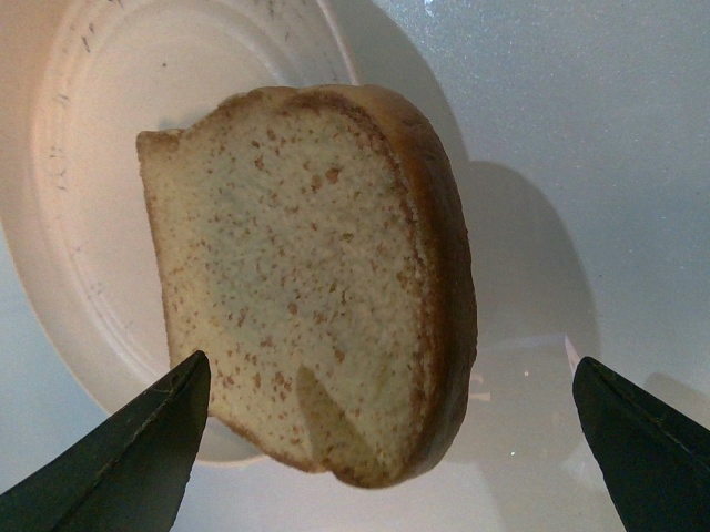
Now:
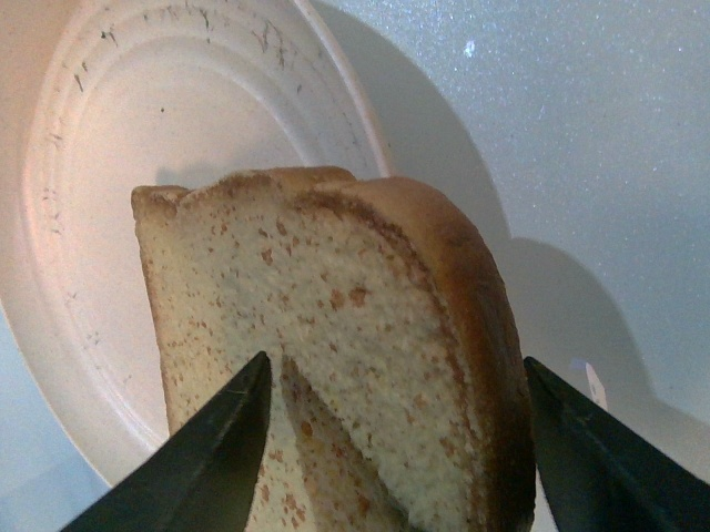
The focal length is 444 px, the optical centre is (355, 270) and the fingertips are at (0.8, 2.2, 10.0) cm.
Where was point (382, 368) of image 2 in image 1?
[352, 231]
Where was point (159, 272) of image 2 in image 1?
[162, 206]
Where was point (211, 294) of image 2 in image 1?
[209, 212]
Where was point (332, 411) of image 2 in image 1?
[313, 284]
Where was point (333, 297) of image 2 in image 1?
[313, 182]
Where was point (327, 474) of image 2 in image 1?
[310, 342]
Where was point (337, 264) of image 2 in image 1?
[316, 152]
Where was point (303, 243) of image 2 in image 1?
[289, 142]
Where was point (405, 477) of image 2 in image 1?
[371, 319]
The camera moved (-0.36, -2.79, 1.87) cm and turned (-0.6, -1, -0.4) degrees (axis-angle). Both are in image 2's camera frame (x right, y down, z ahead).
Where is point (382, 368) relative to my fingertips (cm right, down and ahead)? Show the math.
Match in image 1: (352, 231)
Lens distortion: small
Without the rotation = (352, 231) rotated by (0.6, 1, 0.4) degrees = (360, 226)
Shift in y = 226 - 368 = -142 px
Pixels from centre = 226 - 270 = -44 px
Depth = (focal length × move down - pixels from centre × move ahead) / shift = (444 × (-2.79) - (-44) × 1.87) / (-142) = (-1238.76 - (-82.28)) / (-142) = -1156.48 / (-142) = 8.1 cm
Right of the camera = (x - centre x) × depth / focal length = (382 - 355) × 8.1 / 444 = 0.5 cm
Down from the camera = (y - centre y) × depth / focal length = (368 - 270) × 8.1 / 444 = 1.8 cm
From the fingertips = (right, down, depth) - fingertips = (0.5, 1.8, 8.1) - (0.8, 2.2, 10.0) = (-0.3, -0.4, -1.9) cm
Is that point where the fingertips would close? maybe
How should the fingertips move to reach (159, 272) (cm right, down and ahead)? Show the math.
Match in image 1: (162, 206)
Lens distortion: small
Without the rotation = (162, 206) rotated by (0.6, 1, 0.4) degrees = (171, 200)
Shift in y = 200 - 272 = -72 px
Pixels from centre = 200 - 270 = -70 px
Depth = (focal length × move down - pixels from centre × move ahead) / shift = (444 × (-2.79) - (-70) × 1.87) / (-72) = (-1238.76 - (-130.9)) / (-72) = -1107.86 / (-72) = 15.4 cm
Right of the camera = (x - centre x) × depth / focal length = (159 - 355) × 15.4 / 444 = -6.8 cm
Down from the camera = (y - centre y) × depth / focal length = (272 - 270) × 15.4 / 444 = 0.1 cm
From the fingertips = (right, down, depth) - fingertips = (-6.8, 0.1, 15.4) - (0.8, 2.2, 10.0) = (-7.6, -2.1, 5.4) cm
Is that point where the fingertips would close? no
